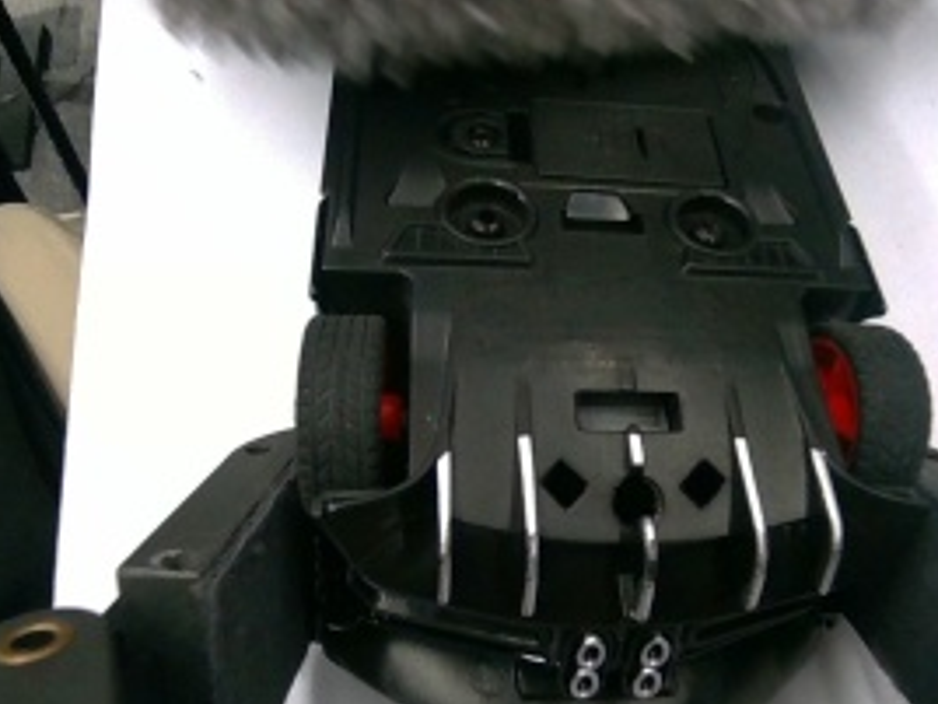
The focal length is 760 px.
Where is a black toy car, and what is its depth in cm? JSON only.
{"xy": [596, 390], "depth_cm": 7.8}
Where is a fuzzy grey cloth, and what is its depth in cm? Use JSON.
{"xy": [376, 33], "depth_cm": 9.7}
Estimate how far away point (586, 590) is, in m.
0.073
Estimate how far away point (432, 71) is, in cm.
10.1
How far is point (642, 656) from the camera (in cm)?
7.6
